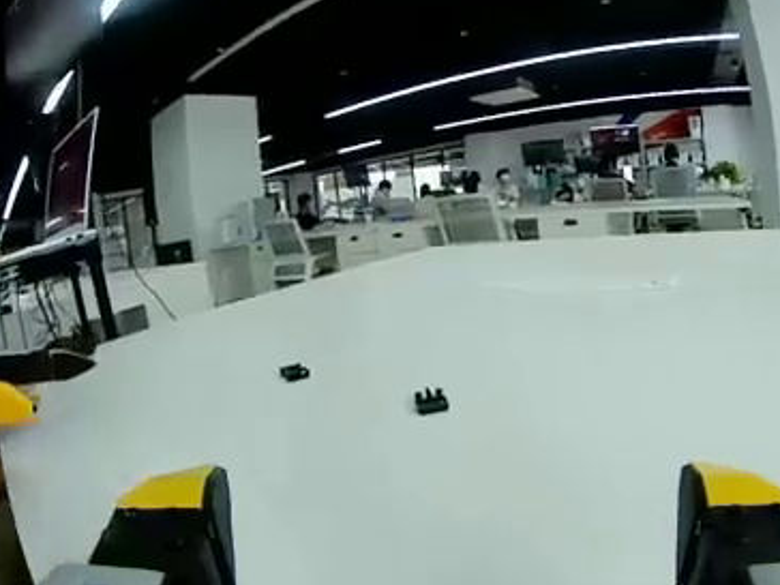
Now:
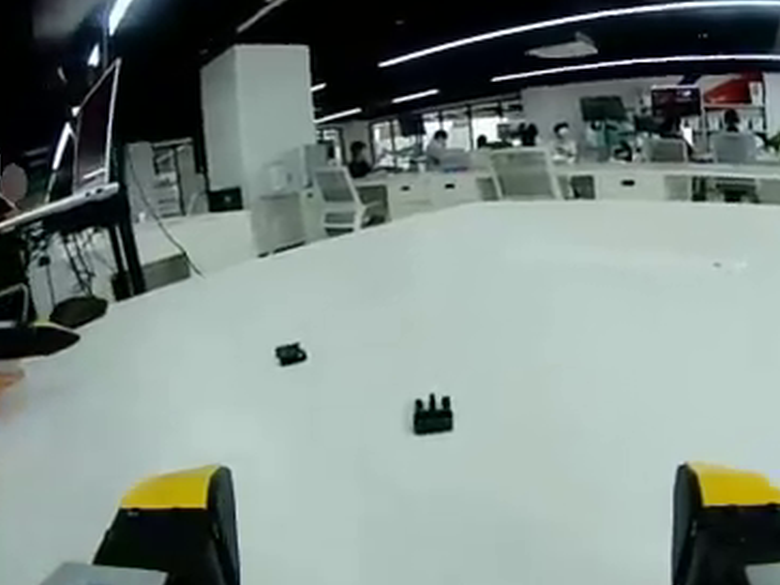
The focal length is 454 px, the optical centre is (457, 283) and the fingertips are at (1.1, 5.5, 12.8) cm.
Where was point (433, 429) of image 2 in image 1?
[432, 410]
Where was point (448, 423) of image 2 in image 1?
[444, 405]
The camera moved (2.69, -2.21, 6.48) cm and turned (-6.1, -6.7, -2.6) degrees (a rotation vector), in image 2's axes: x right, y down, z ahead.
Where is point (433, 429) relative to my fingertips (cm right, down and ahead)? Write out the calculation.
In image 1: (432, 410)
Lens distortion: small
With the camera's turn undone = (432, 410) rotated by (6.1, 6.7, 2.6) degrees = (481, 359)
Disparity in y = 359 - 429 = -70 px
Pixels from centre = 359 - 283 = 76 px
Depth = (focal length * move down - pixels from centre * move ahead) / disparity = (454 * (-2.21) - 76 * 6.48) / (-70) = (-1003.34 - 492.48) / (-70) = -1495.82 / (-70) = 21.4 cm
Right of the camera ~ -1.2 cm
Down from the camera ~ 7.1 cm
Offset = (right, down, depth) - fingertips = (-1.2, 7.1, 21.4) - (1.1, 5.5, 12.8) = (-2.3, 1.6, 8.6) cm
Between the fingers? no
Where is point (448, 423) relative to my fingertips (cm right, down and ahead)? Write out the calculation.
In image 1: (444, 405)
Lens distortion: small
With the camera's turn undone = (444, 405) rotated by (6.1, 6.7, 2.6) degrees = (493, 355)
Disparity in y = 355 - 423 = -68 px
Pixels from centre = 355 - 283 = 72 px
Depth = (focal length * move down - pixels from centre * move ahead) / disparity = (454 * (-2.21) - 72 * 6.48) / (-68) = (-1003.34 - 466.56) / (-68) = -1469.9 / (-68) = 21.6 cm
Right of the camera ~ -0.5 cm
Down from the camera ~ 6.9 cm
Offset = (right, down, depth) - fingertips = (-0.5, 6.9, 21.6) - (1.1, 5.5, 12.8) = (-1.6, 1.4, 8.8) cm
Between the fingers? no
